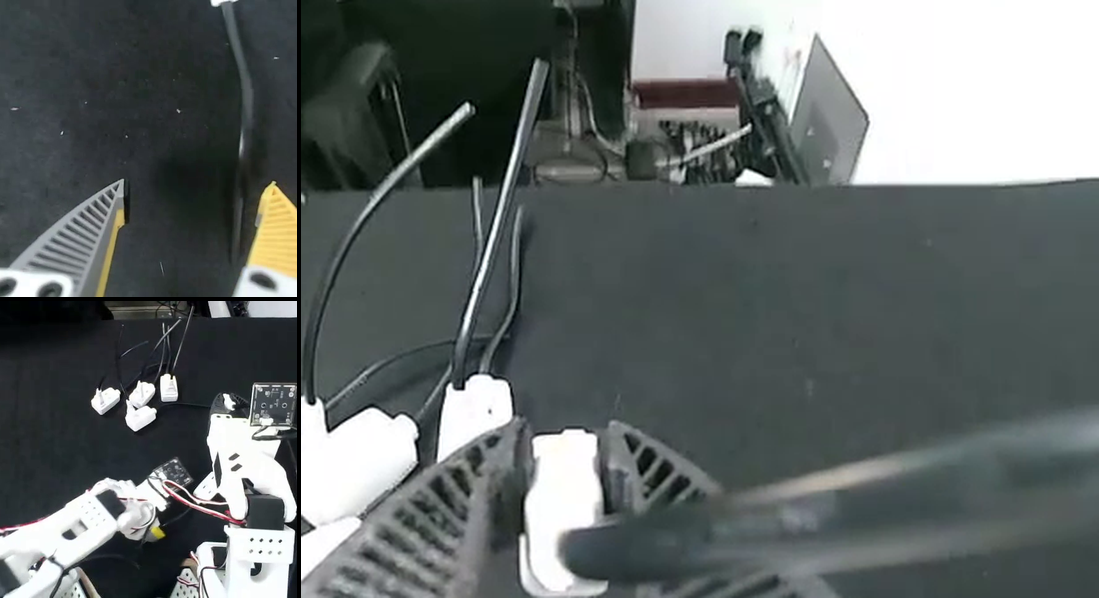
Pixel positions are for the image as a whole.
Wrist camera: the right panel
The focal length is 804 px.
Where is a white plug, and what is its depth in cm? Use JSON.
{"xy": [555, 515], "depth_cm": 11.5}
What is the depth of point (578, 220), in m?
0.45
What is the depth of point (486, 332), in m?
0.39
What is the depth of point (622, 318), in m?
0.39
